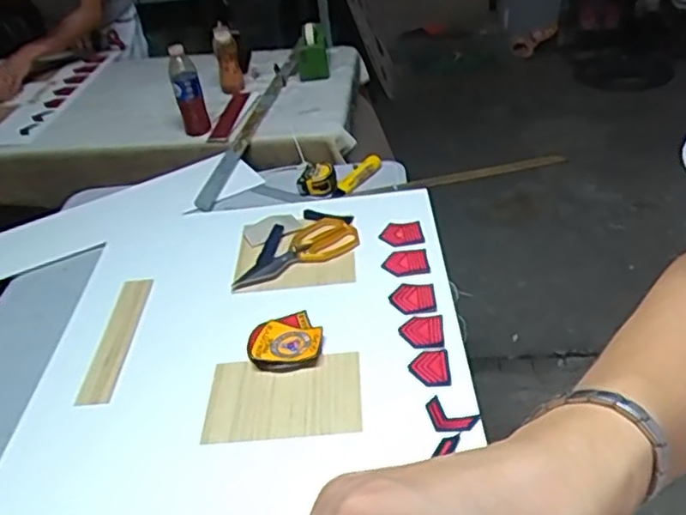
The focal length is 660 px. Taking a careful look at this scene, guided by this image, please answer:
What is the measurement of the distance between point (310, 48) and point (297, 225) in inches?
29.83

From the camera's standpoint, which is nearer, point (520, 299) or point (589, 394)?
point (589, 394)

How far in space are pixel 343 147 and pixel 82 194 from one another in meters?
0.561

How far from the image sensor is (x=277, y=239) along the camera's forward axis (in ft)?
3.638

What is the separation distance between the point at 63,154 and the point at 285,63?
0.655 metres

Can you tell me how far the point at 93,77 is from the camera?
2.064m

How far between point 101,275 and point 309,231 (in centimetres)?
37.4

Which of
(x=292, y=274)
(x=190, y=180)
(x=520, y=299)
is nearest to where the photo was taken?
(x=292, y=274)

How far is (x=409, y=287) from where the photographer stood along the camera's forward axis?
0.981m

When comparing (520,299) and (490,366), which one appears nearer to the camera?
(490,366)

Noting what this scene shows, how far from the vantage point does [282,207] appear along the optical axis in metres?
1.192

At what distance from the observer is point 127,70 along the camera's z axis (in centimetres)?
210.9

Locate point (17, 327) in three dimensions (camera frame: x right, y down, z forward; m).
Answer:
(-0.513, 0.110, 1.042)

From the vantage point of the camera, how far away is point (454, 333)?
0.894m

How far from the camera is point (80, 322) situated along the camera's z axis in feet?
3.417

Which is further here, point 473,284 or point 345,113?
point 473,284

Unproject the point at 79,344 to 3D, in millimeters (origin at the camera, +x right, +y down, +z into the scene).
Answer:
(-400, 132, 1003)

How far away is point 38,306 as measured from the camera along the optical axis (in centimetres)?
109.5

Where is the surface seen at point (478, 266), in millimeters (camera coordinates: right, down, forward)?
(425, 28, 2079)

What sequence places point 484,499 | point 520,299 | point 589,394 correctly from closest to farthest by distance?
point 484,499
point 589,394
point 520,299

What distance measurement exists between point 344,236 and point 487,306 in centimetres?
97.4

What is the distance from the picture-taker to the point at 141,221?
1.249 meters

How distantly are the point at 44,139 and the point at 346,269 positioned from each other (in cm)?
92.0
